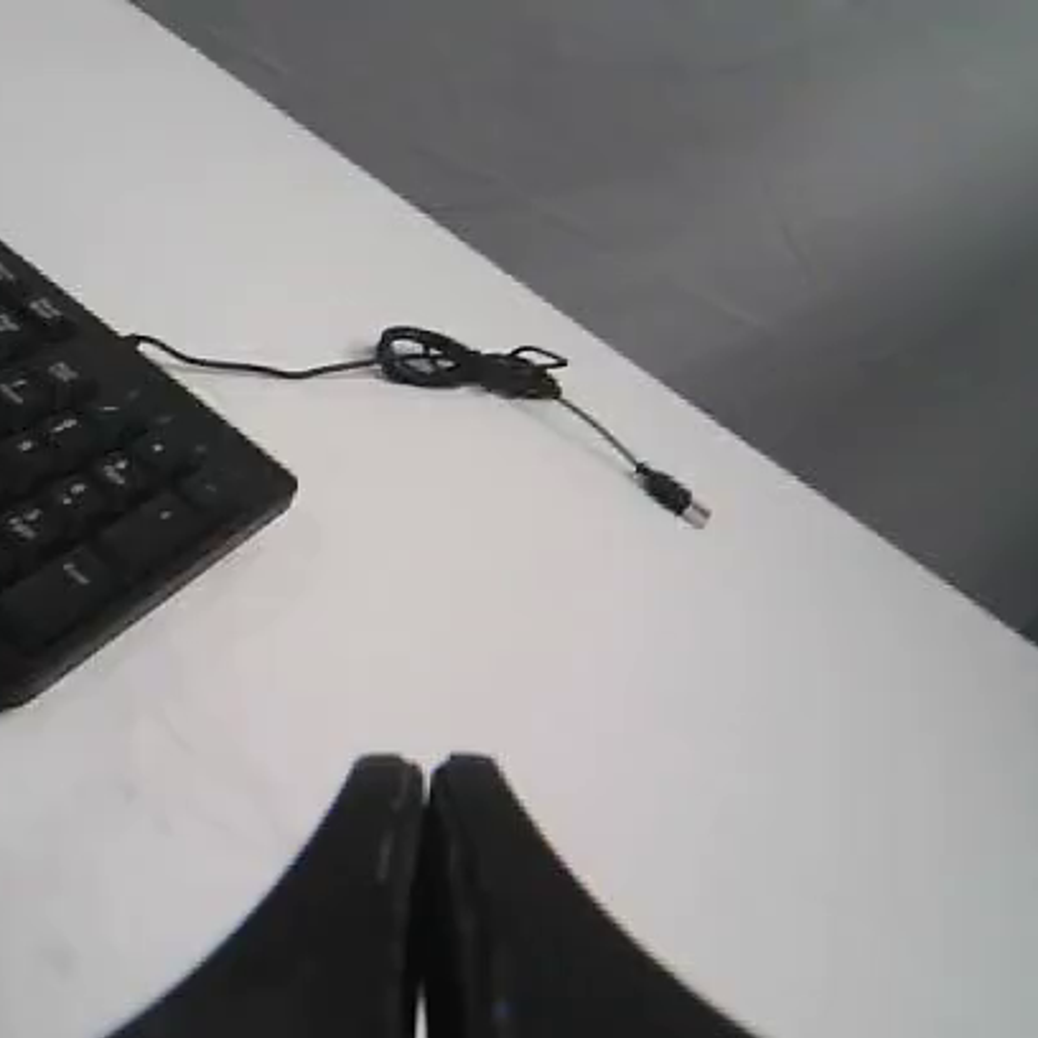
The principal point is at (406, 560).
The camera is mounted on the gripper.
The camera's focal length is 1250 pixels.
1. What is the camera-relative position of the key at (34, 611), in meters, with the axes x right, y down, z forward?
(-0.094, 0.013, 0.316)
